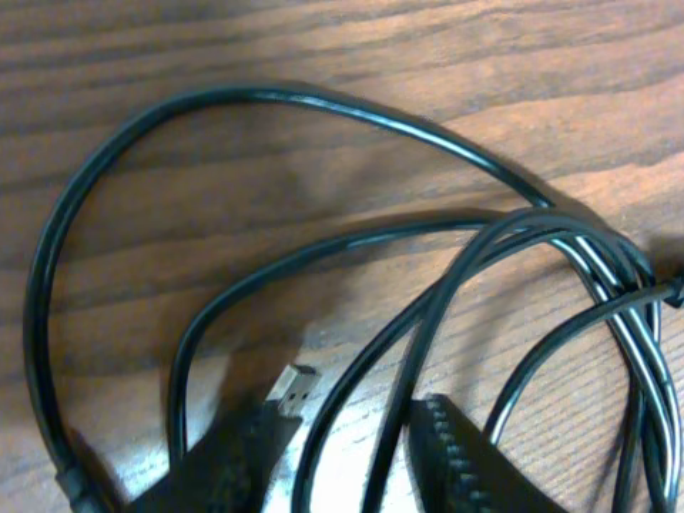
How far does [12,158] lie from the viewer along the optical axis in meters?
0.10

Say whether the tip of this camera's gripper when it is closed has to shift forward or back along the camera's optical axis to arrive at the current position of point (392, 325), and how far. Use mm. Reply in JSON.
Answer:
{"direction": "forward", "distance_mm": 31}

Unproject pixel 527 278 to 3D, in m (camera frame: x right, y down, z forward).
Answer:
(0.058, 0.007, 0.144)

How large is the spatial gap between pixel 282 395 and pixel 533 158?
10.3 centimetres

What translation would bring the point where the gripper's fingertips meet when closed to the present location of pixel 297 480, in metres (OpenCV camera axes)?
(-0.011, 0.024, 0.024)

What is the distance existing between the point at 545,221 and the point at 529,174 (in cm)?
1.9

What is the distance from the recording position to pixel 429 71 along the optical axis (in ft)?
0.43

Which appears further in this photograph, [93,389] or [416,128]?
[416,128]

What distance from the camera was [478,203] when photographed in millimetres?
138

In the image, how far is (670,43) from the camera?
160 millimetres

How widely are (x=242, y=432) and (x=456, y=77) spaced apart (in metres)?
0.11

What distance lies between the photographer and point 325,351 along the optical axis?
4.92 inches

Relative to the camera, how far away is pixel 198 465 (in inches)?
2.56

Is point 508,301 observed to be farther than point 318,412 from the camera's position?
Yes

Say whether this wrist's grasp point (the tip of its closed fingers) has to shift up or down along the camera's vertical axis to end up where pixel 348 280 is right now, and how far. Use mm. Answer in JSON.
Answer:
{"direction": "up", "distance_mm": 27}

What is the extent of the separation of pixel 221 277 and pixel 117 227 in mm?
27

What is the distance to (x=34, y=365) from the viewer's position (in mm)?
102

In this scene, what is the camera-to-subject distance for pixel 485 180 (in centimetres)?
13.9

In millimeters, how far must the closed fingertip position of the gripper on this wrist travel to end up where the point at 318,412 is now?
29

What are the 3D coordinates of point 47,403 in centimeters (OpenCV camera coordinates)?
(-6.6, 3.3, 10.3)

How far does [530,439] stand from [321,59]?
0.430 feet

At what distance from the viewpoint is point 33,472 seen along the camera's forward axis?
10.5 centimetres

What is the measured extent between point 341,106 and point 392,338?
6.3cm

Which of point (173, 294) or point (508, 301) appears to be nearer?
point (173, 294)

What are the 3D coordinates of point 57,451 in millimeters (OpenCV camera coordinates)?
(-64, 44, 103)
